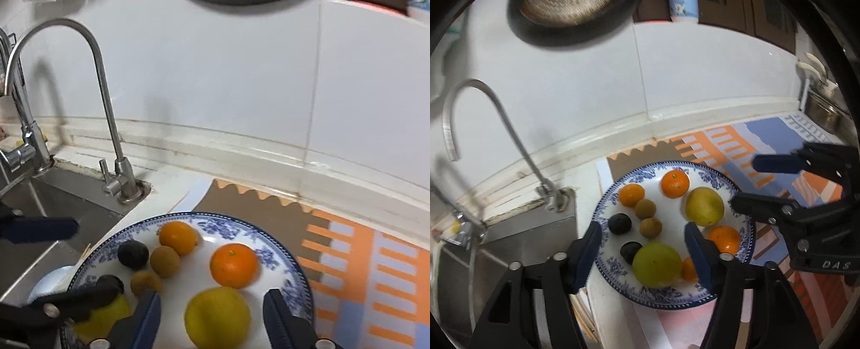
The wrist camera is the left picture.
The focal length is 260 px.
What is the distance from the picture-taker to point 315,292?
8.00 inches

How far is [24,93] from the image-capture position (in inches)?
15.23

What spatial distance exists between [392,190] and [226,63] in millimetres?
247

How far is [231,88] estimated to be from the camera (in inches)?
12.21

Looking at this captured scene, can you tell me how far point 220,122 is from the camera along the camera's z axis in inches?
13.52

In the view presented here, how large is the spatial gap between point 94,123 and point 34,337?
1.463ft

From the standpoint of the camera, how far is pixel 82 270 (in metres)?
0.215

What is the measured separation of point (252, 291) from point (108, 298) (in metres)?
0.126

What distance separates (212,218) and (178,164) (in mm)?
143

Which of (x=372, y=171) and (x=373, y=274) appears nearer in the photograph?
(x=373, y=274)

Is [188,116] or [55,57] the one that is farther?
[55,57]

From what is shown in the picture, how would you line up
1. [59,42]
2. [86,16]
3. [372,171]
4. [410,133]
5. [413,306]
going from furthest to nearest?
1. [59,42]
2. [86,16]
3. [372,171]
4. [410,133]
5. [413,306]

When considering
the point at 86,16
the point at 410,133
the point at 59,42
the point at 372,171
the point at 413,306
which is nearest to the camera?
the point at 413,306

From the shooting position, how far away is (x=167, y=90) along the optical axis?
35.4 centimetres

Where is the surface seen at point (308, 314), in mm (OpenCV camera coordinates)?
(74, 106, 172)

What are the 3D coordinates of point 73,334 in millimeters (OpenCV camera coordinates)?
(-117, 123, 159)

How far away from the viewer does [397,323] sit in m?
0.164

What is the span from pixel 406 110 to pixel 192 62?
0.841 ft

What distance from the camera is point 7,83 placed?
0.161m

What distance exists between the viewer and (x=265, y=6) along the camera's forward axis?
0.776 ft

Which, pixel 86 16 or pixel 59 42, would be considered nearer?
pixel 86 16

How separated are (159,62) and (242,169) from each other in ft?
0.615

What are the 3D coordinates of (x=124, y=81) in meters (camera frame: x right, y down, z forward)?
(-0.140, -0.153, 0.380)
